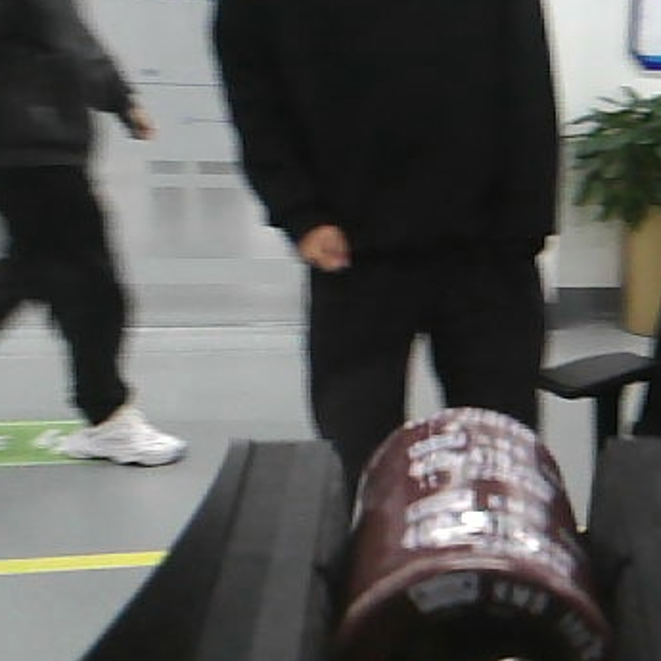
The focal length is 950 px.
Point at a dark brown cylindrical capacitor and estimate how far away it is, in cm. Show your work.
Location: (474, 635)
Edges: (349, 574), (589, 574)
Apparent span = 589 − 349 = 240 px
Physical span ≈ 2.4 cm
Depth = focal length × physical span ÷ apparent span = 950 × 2.4 ÷ 240 = 9.5 cm
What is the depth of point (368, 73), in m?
1.30
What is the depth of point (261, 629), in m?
0.08
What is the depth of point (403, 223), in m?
1.36
